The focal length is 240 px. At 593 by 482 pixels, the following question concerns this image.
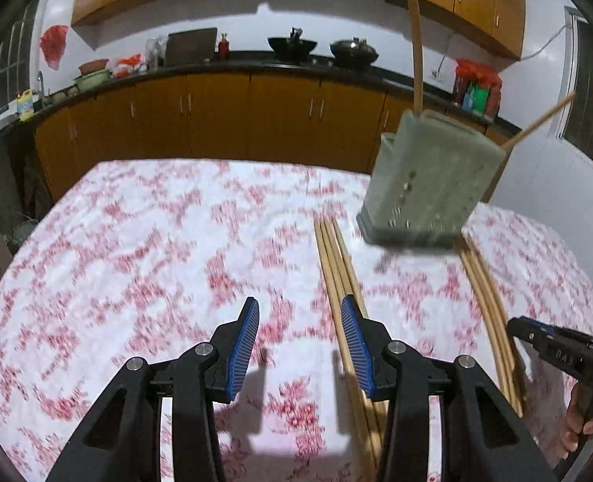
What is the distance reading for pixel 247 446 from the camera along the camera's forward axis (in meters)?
0.105

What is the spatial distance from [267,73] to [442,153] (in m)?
1.250

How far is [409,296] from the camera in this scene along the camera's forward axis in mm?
207

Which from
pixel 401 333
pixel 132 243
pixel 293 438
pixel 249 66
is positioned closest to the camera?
pixel 293 438

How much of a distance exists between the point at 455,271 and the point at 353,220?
5.53 inches

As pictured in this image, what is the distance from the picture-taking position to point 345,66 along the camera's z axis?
1229 mm

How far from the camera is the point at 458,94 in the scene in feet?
4.487

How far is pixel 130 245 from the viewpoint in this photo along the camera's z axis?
0.210 metres

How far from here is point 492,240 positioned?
0.306m

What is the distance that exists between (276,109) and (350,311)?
4.450ft

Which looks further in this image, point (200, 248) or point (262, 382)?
point (200, 248)

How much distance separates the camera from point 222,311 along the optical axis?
176mm

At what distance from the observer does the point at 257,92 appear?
3.757ft

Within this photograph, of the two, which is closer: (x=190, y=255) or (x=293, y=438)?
(x=293, y=438)

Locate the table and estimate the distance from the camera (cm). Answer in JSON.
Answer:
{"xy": [145, 230], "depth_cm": 22.8}

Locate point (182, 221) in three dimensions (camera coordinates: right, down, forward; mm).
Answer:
(-126, -22, 247)

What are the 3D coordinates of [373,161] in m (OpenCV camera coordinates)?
(0.485, -0.502, 1.424)

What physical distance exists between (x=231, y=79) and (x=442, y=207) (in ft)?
4.311
